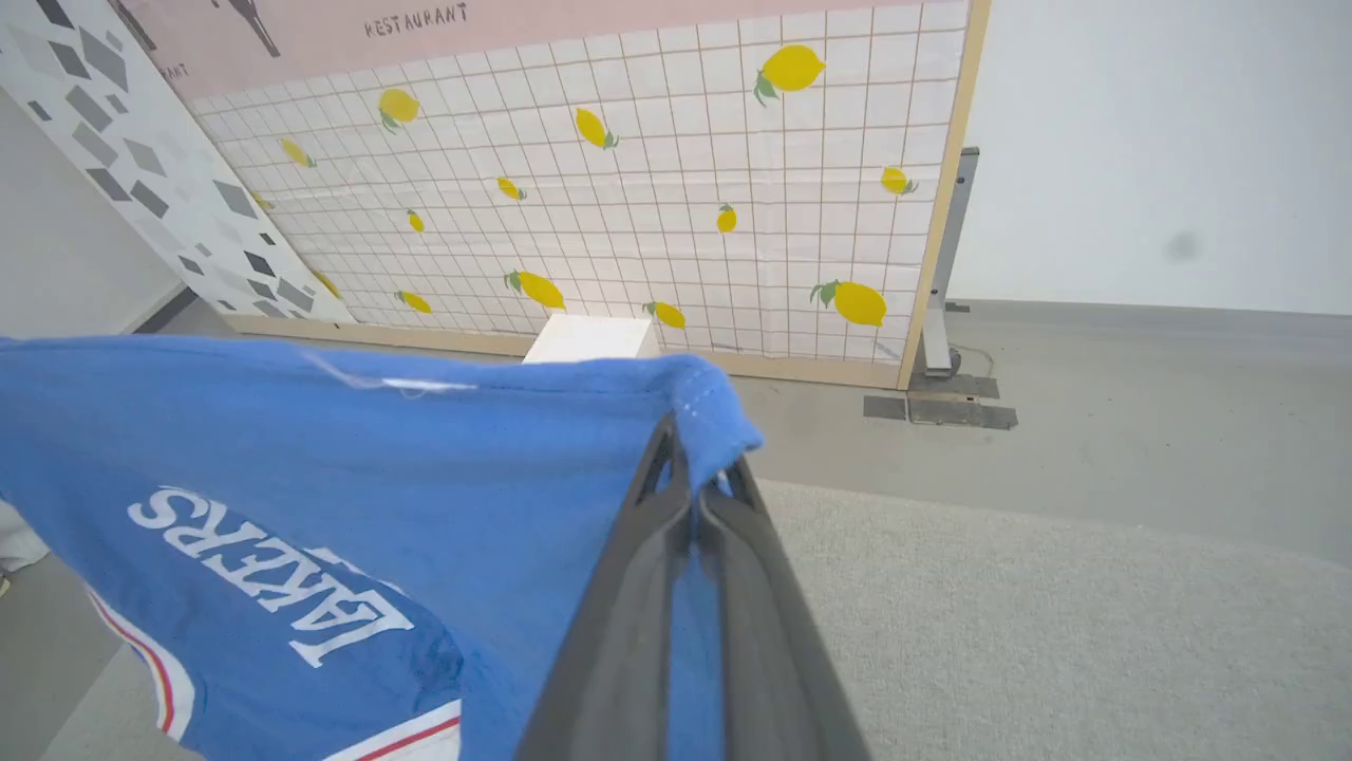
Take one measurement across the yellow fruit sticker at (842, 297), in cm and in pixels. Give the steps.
Physical size ≈ 11.9 cm
Edges: (812, 288), (885, 312)
Size in the image = √((885 − 812)² + (312 − 288)²) = 77 px
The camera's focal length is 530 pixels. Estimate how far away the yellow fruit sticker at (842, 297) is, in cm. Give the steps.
Distance from the camera = focal length × physical size ÷ size in the image = 530 × 11.9 ÷ 77 = 81.9 cm
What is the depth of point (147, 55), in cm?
82.0
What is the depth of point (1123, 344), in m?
0.893
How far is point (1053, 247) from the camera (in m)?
0.797
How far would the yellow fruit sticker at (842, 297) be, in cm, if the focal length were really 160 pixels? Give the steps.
Distance from the camera = focal length × physical size ÷ size in the image = 160 × 11.9 ÷ 77 = 24.7 cm
